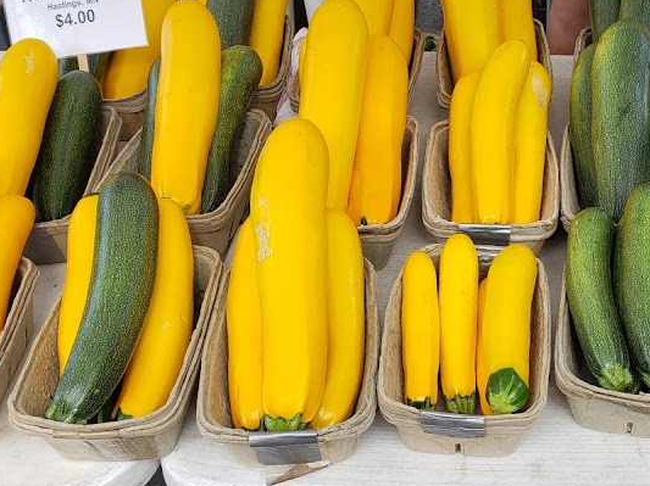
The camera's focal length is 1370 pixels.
What's the real length of the yellow squash @ (293, 272), longest dimension in inches?
10.8 inches
Determine whether the cardboard produce basket @ (279, 443) is wider than 2 inches. Return a boolean.
true
